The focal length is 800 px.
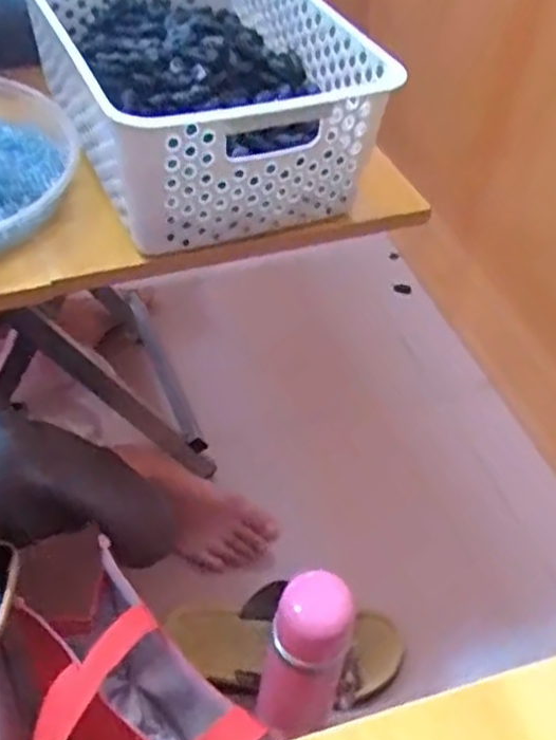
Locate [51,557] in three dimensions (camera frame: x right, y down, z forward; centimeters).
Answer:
(-20.1, 16.6, 71.1)

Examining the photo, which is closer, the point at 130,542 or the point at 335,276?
the point at 130,542

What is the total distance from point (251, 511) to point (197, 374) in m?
0.455

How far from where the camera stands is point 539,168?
0.950m

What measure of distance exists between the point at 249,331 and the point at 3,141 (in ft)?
2.756

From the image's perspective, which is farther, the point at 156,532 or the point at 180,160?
the point at 156,532

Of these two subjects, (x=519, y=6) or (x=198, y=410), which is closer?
(x=519, y=6)

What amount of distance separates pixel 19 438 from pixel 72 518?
0.129 meters

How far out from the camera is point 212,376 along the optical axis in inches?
53.27

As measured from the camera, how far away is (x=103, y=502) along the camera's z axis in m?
0.677

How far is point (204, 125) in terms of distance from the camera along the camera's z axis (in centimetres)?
46.1

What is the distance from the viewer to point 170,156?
47.3 centimetres

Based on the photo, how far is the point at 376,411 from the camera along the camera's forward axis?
140.2cm

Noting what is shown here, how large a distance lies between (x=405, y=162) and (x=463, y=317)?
24.7cm

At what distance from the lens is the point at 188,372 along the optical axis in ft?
4.346

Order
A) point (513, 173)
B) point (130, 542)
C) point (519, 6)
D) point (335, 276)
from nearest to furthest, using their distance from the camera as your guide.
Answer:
1. point (130, 542)
2. point (519, 6)
3. point (513, 173)
4. point (335, 276)

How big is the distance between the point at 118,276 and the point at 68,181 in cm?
7.5

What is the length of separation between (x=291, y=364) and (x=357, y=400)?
0.134m

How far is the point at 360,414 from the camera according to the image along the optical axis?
1.407m

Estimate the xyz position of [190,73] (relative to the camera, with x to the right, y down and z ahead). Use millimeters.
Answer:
(-65, -220, 587)

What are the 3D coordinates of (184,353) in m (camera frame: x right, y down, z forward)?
(-0.155, -0.027, 1.318)

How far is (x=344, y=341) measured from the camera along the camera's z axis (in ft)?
4.518

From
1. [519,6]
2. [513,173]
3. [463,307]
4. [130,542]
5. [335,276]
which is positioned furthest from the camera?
[335,276]
